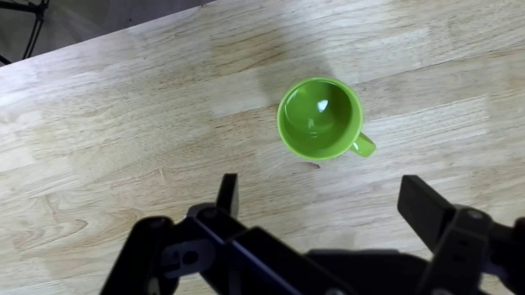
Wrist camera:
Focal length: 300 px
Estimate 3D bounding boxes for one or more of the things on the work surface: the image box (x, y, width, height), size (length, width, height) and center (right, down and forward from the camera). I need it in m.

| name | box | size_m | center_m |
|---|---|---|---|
| green mug | [277, 77, 99, 83] | [0.101, 0.078, 0.094] | [0.070, -0.037, 0.347] |

